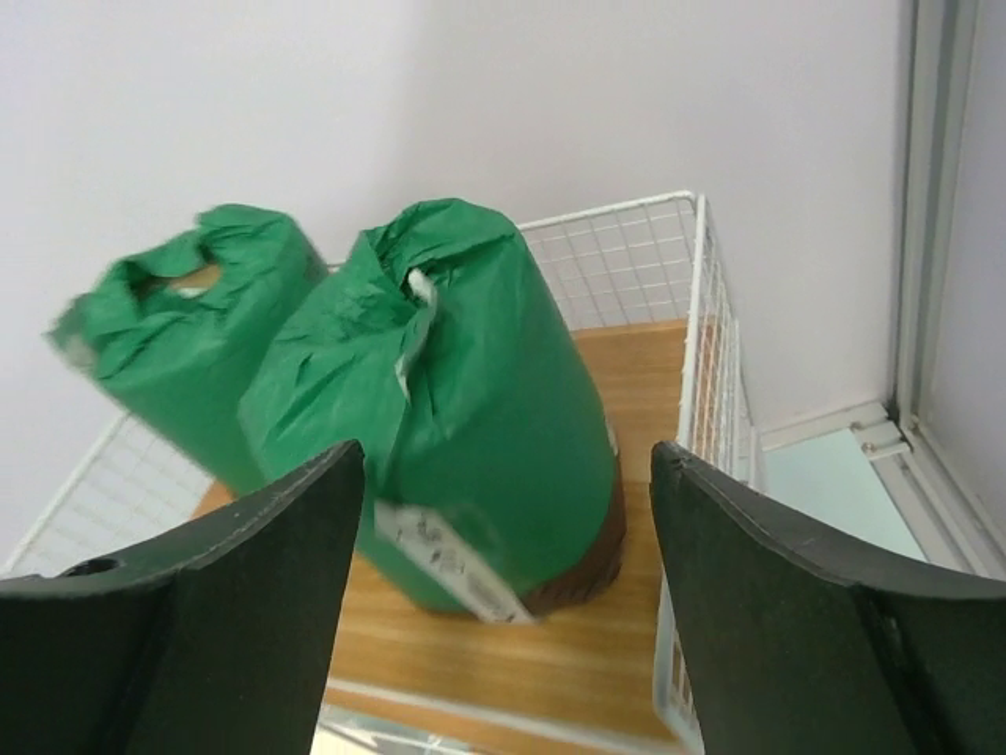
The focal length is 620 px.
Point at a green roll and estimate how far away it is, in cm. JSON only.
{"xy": [173, 331], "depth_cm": 26.2}
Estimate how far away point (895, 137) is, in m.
0.46
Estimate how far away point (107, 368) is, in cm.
26.1
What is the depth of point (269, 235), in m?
0.28
